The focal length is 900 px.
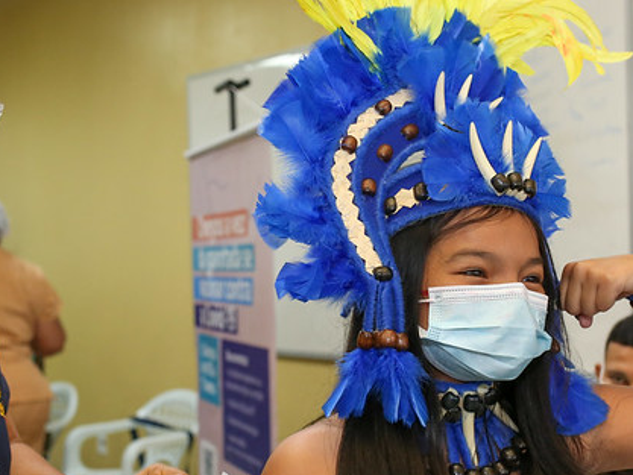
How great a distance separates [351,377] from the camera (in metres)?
1.26

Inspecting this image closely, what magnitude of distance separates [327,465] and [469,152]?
0.49m

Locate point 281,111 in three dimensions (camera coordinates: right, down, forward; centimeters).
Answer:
(-5, -19, 136)

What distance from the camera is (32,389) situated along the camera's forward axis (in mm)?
4045

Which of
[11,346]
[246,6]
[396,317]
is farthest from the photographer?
[246,6]

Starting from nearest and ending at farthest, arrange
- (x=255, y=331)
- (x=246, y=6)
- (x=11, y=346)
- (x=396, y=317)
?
(x=396, y=317) < (x=255, y=331) < (x=11, y=346) < (x=246, y=6)

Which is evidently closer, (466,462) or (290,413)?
(466,462)

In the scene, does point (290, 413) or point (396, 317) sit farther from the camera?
point (290, 413)

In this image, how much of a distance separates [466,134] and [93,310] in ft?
18.0

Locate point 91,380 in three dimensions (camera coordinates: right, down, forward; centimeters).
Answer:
(-162, 103, 645)

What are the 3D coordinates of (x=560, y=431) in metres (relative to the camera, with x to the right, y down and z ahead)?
(0.38, 0.30, 1.39)

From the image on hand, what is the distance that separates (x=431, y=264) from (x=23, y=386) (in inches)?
124

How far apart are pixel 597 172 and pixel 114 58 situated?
146 inches

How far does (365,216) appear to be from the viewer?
1.29m

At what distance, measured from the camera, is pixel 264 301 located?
2966 millimetres

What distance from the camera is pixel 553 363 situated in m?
1.42

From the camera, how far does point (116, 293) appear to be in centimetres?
614

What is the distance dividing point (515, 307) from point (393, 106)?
34 centimetres

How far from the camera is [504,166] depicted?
1286 millimetres

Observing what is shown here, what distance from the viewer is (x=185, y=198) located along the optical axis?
5384 millimetres

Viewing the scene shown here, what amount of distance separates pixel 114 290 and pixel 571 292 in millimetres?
5079

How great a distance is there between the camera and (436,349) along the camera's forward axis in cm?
128

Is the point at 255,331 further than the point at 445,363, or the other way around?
the point at 255,331
